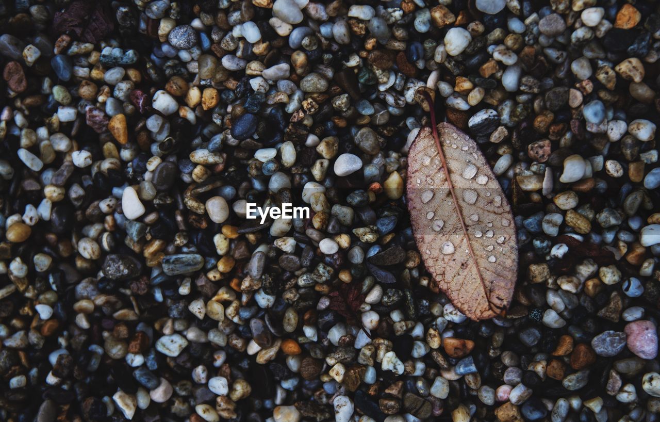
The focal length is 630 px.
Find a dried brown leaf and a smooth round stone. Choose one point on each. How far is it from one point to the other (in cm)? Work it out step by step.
Dried brown leaf: pixel (462, 222), depth ≈ 18.5 cm
Smooth round stone: pixel (182, 263), depth ≈ 19.5 cm
Gap across the image ≈ 8.5 cm
Depth gap = 19.5 - 18.5 = 1.0 cm
Straight-line distance = √(gap across the image² + depth gap²) = √(8.5² + 1.0²) = 8.6 cm
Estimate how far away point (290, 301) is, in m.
0.19
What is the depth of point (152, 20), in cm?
19.8
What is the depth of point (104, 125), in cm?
20.2
